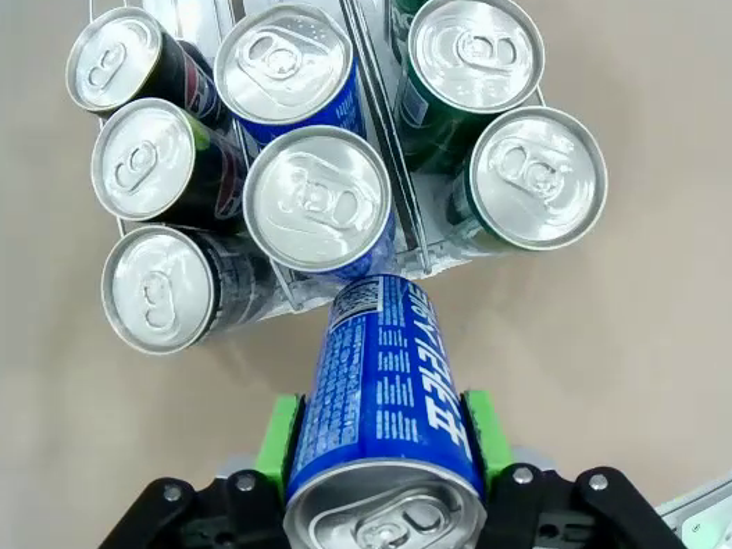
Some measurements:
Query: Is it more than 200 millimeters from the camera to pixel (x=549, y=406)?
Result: yep
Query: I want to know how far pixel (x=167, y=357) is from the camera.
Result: The depth is 32.1 centimeters.
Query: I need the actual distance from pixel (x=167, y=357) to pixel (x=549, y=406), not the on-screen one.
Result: I'd say 25.9 centimeters.
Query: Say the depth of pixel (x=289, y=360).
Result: Close to 31.8 centimeters.
